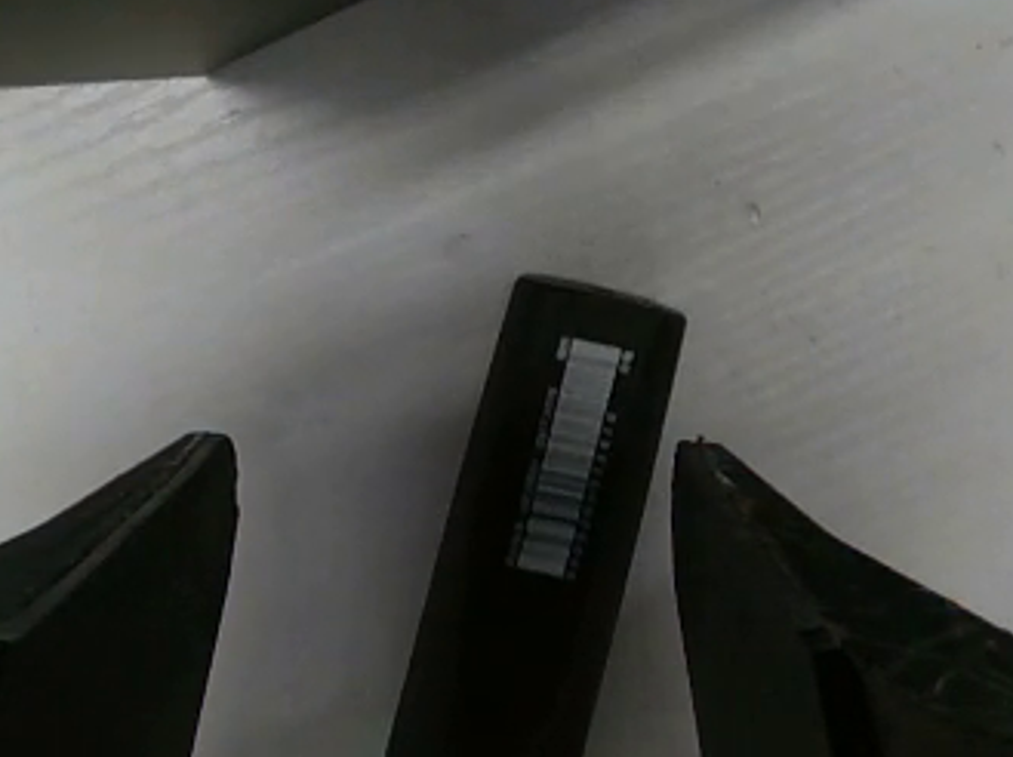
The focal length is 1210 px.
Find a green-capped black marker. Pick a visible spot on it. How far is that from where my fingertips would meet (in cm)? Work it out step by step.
Where the fingertips would meet: pixel (447, 468), depth ≈ 14.9 cm
Green-capped black marker: pixel (531, 598), depth ≈ 16.5 cm
Ahead = object depth - fingertip depth = 16.5 - 14.9 = 1.6 cm
Right of the fingertips ≈ 1.1 cm
Down from the fingertips ≈ 2.0 cm
Total distance = √(ahead² + right² + down²) = √(1.6² + 1.1² + 2.0²) = 2.8 cm
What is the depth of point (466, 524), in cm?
16.6
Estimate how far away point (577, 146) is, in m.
0.165
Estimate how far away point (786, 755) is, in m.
0.089
